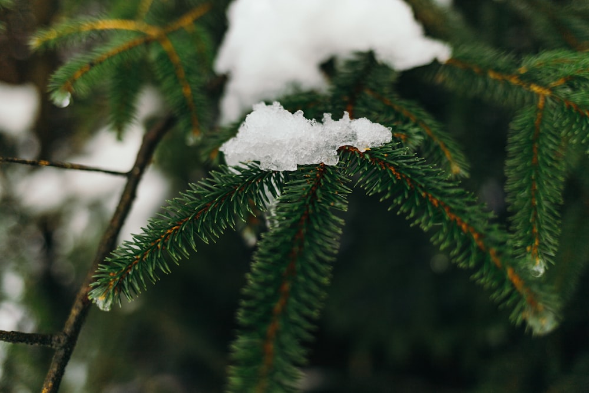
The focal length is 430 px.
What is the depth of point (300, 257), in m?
0.163
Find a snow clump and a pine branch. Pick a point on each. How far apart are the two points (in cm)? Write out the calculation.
Snow clump: pixel (298, 138), depth ~ 18.2 cm
Pine branch: pixel (453, 226), depth ~ 17.6 cm
Gap across the image ~ 7.4 cm
Depth gap = 18.2 - 17.6 = 0.6 cm
Distance = sqrt(gap across the image**2 + depth gap**2) = sqrt(7.4**2 + 0.6**2) = 7.4 cm
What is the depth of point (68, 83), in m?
0.245
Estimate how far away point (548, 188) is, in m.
0.193
